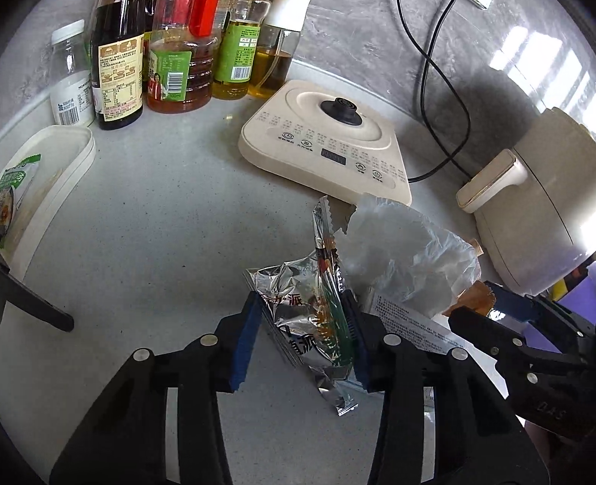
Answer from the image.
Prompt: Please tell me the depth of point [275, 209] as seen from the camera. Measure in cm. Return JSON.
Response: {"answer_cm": 18.2}

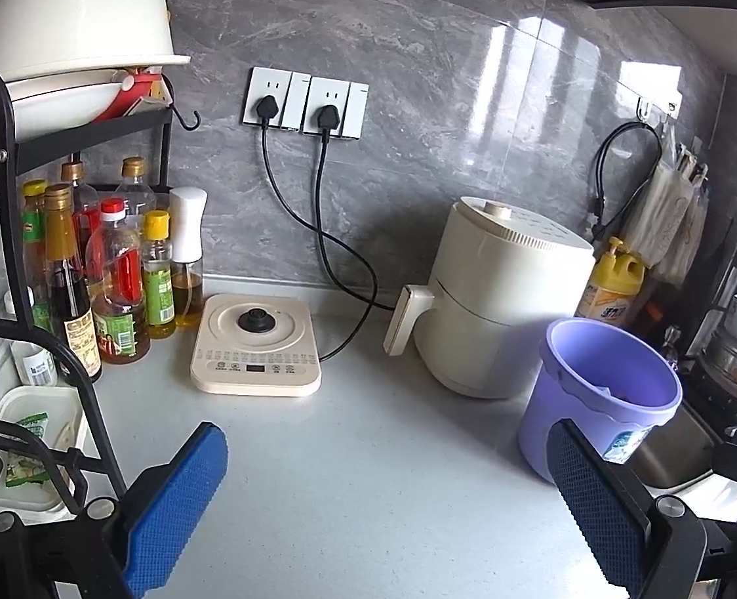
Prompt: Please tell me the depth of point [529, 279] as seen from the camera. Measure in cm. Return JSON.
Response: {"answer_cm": 48.2}

